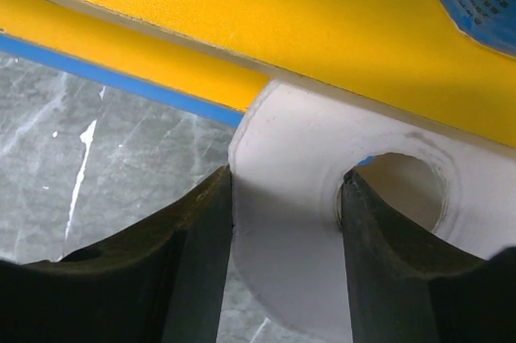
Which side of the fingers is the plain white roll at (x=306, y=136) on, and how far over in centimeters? Right 0.7 centimeters.
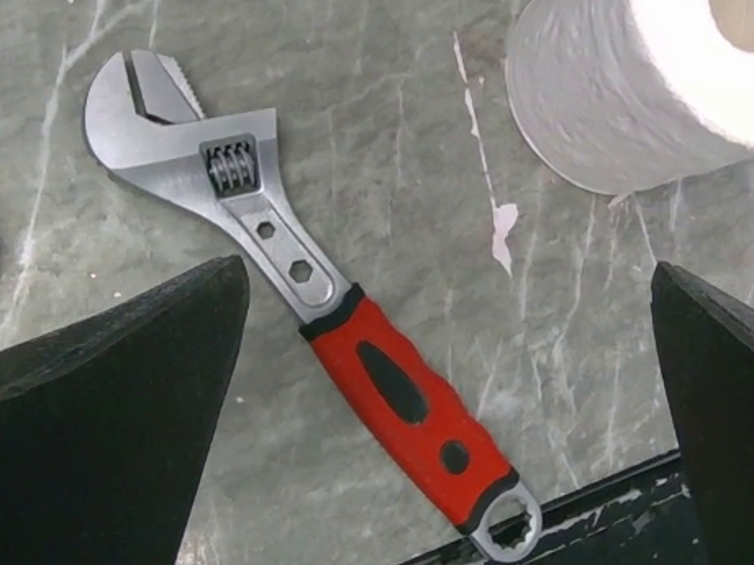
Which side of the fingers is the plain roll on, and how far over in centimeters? Right 7.7 centimeters.
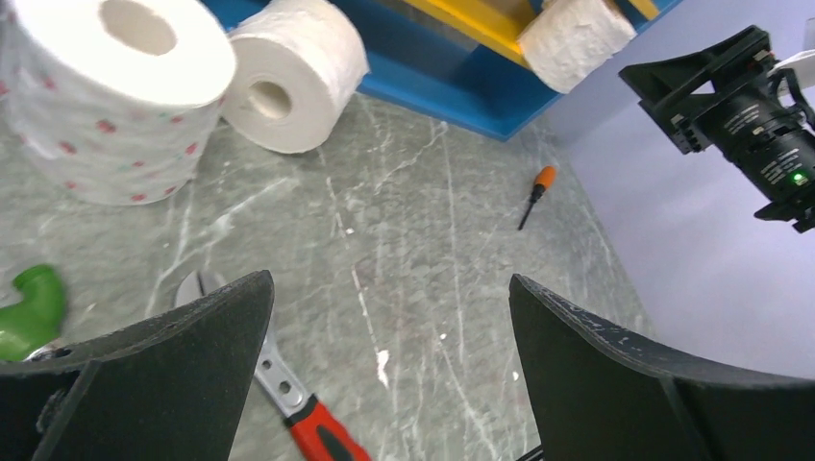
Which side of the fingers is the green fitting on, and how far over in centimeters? Left 19.6 centimeters.
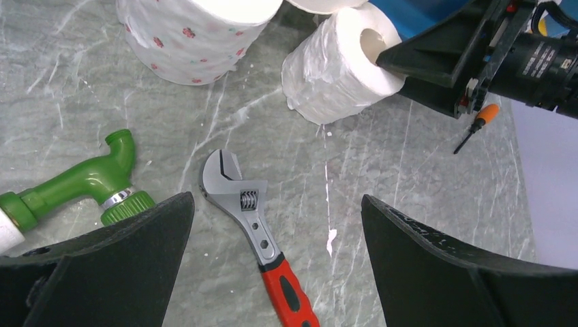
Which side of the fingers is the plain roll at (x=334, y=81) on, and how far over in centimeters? Right 5.0 centimeters.
